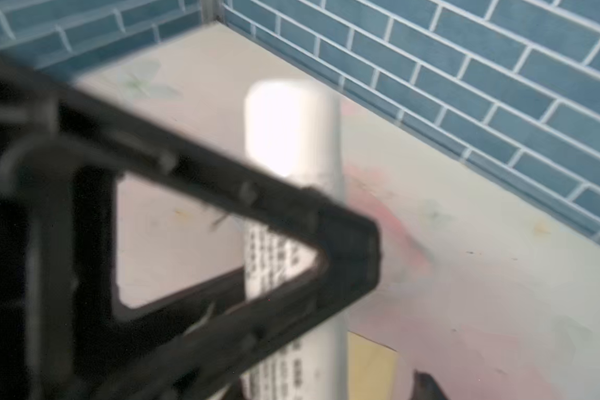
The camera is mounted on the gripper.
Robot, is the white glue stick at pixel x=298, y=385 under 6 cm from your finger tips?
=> yes
